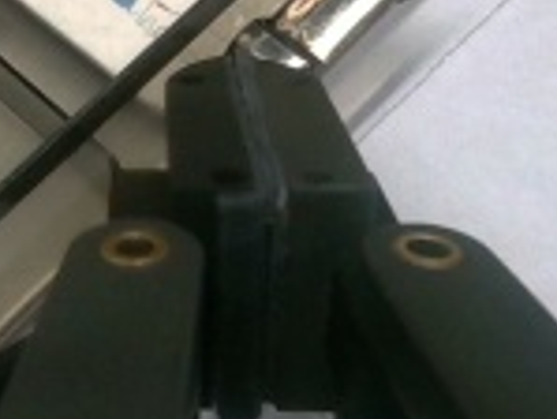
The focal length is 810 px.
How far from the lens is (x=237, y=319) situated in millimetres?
84

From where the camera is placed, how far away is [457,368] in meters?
0.065

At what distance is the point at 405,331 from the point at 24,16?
9.1cm

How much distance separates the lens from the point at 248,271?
83 mm

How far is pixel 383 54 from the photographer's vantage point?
0.407 feet

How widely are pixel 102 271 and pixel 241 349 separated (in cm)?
1.9

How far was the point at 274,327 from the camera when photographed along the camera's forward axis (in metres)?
0.085

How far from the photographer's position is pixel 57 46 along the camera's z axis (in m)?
0.128

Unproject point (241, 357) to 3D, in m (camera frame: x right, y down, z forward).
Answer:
(-0.004, 0.016, 0.086)

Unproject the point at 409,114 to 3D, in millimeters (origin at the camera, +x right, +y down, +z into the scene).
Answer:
(18, -14, 121)

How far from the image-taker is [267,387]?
0.087 m

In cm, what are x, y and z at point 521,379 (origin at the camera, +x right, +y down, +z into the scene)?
(1.8, 1.3, 6.4)

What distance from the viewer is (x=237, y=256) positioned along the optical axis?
0.082 metres

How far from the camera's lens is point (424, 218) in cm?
11.4
